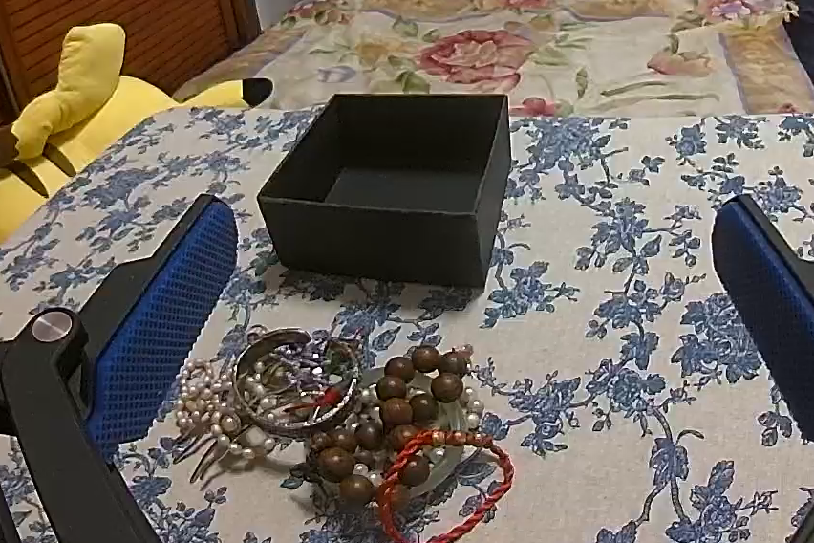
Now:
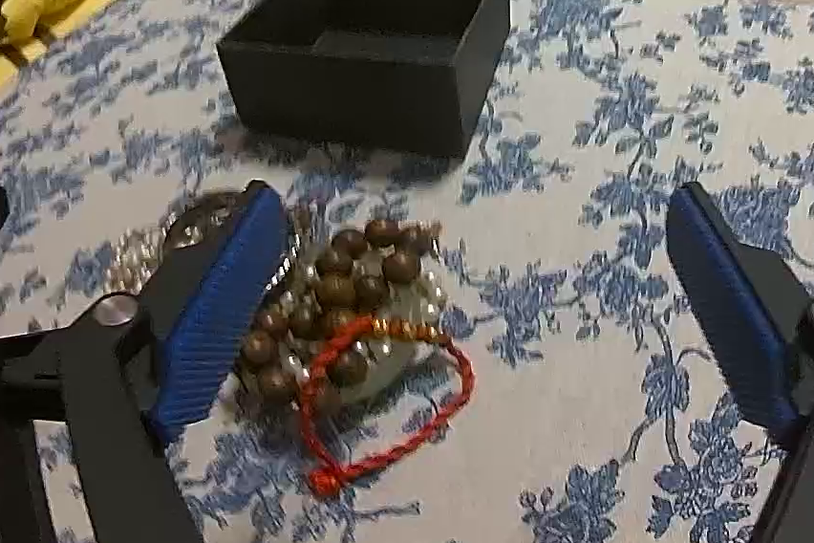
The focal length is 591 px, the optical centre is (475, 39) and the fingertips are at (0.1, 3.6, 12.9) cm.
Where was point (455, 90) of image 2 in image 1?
[475, 235]
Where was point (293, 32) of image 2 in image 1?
[316, 174]
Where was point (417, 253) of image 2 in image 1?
[458, 375]
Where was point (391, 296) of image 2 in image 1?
[439, 411]
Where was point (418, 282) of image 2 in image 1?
[460, 397]
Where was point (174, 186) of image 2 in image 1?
[224, 321]
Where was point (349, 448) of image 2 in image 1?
[417, 533]
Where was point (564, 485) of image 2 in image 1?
out of view
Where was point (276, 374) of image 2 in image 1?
[357, 481]
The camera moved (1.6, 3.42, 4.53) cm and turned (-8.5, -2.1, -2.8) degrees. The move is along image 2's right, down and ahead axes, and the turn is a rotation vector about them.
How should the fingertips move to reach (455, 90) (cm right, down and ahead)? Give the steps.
Same point in image 1: (475, 235)
Lens distortion: too large to triangulate
Estimated depth ~ 25.8 cm
Right of the camera = (x - centre x) * depth / focal length = (455 - 475) * 25.8 / 591 = -0.9 cm
Down from the camera = (y - centre y) * depth / focal length = (90 - 39) * 25.8 / 591 = 2.2 cm
From the fingertips = (right, down, depth) - fingertips = (-0.9, 2.2, 25.8) - (0.1, 3.6, 12.9) = (-1.0, -1.4, 12.9) cm
If I closed now, would that point be between the fingertips? no
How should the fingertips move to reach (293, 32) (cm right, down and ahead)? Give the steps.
Same point in image 1: (316, 174)
Lens distortion: small
Corrected for the turn = (316, 174) rotated by (8.5, 2.1, 2.8) degrees = (338, 76)
Shift in x = 338 - 293 = 45 px
Pixels from centre = 338 - 475 = -137 px
Depth = (focal length * move right - pixels from centre * move ahead) / shift = (591 * 1.6 - (-137) * 4.53) / 45 = (945.6 - (-620.61)) / 45 = 1566.21 / 45 = 34.8 cm
Right of the camera ~ -11.1 cm
Down from the camera ~ -0.4 cm
From the fingertips = (right, down, depth) - fingertips = (-11.1, -0.4, 34.8) - (0.1, 3.6, 12.9) = (-11.2, -4.0, 21.9) cm
If I closed now, would that point be between the fingertips? no
